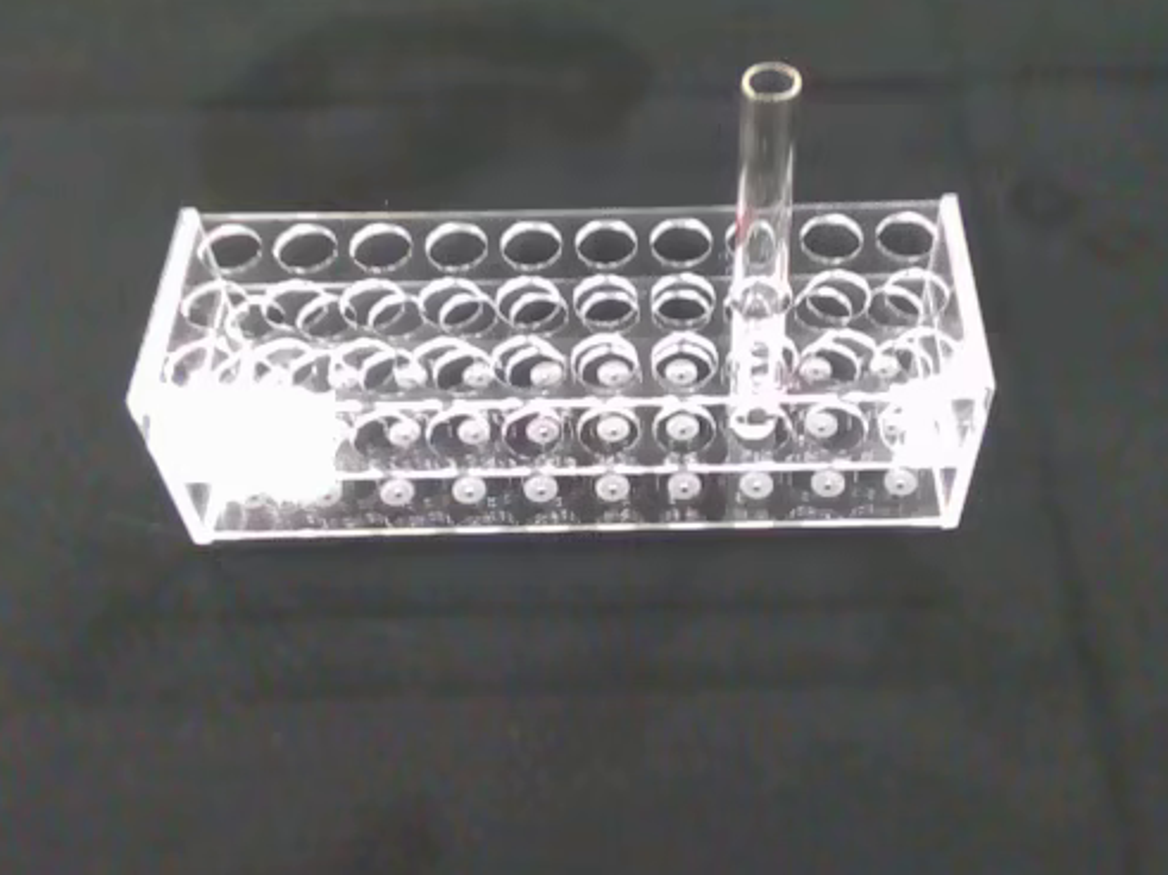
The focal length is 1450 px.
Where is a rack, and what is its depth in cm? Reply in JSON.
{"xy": [569, 393], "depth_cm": 45.2}
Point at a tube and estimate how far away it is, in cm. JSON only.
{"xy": [767, 179], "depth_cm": 40.8}
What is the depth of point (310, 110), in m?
0.604
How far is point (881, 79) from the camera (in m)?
0.613
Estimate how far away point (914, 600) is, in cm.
45.6
